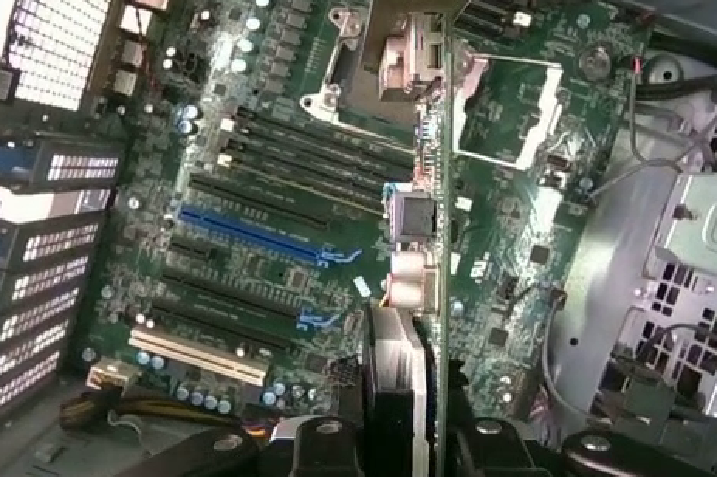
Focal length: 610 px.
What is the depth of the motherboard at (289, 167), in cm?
37.1
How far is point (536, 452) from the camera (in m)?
0.110
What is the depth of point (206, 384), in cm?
38.0
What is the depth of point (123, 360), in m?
0.379
